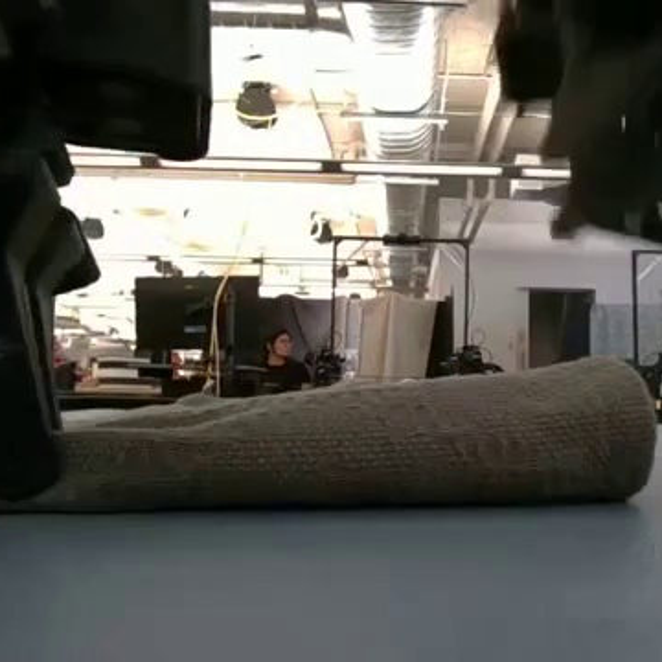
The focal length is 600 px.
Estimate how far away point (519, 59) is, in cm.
31.2
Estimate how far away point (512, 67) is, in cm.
31.6
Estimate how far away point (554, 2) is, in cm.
29.2
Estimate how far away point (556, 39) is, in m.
0.300
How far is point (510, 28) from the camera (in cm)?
30.1
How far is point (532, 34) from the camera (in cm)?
30.1
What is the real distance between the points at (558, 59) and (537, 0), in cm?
2.9
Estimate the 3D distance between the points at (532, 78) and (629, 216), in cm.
9.1
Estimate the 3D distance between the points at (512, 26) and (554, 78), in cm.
3.5
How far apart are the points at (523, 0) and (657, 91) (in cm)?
7.9
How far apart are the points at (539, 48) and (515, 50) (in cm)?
1.2
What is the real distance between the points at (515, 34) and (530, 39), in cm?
0.8
